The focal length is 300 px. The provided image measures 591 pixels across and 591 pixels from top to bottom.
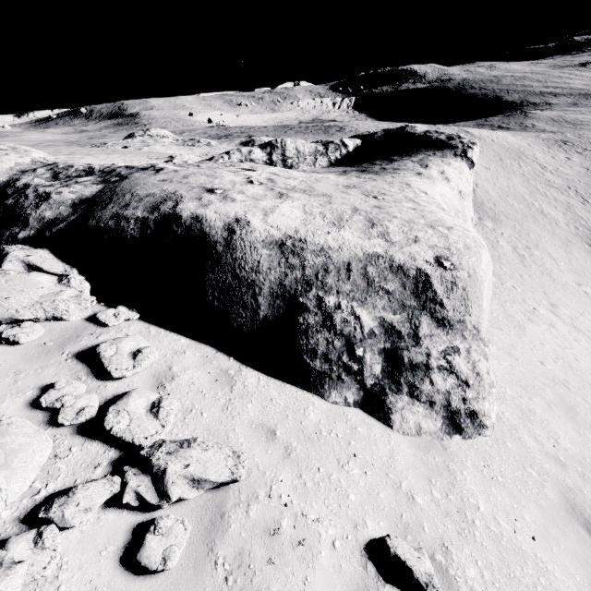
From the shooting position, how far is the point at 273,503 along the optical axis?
4.02 metres

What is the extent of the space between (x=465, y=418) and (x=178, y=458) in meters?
5.47

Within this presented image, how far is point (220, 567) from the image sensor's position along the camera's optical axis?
3324mm

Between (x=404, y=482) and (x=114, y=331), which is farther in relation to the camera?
(x=114, y=331)

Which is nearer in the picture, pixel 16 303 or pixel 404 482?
pixel 404 482

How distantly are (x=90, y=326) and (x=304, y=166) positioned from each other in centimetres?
1705

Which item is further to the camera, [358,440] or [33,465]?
[358,440]

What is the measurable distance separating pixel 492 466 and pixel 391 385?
2.30m

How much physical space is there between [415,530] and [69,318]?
7.04m

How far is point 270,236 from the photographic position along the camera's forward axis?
6543 mm

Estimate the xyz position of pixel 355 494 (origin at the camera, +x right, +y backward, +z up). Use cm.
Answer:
(90, -441, -297)

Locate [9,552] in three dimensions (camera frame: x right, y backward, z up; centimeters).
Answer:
(-282, -291, -254)

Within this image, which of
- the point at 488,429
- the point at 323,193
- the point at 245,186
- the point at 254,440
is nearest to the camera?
the point at 254,440

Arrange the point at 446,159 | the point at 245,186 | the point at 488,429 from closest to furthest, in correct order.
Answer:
1. the point at 488,429
2. the point at 245,186
3. the point at 446,159

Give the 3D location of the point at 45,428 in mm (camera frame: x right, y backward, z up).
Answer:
(-3457, -4090, -1847)

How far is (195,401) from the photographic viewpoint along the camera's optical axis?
5.07 meters

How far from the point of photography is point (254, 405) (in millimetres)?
5305

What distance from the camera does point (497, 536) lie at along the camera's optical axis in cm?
442

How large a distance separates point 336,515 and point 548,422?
6.58 m

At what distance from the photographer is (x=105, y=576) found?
304 centimetres

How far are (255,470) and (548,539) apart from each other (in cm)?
472

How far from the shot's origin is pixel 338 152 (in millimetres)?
20609

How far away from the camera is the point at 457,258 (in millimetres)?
6969
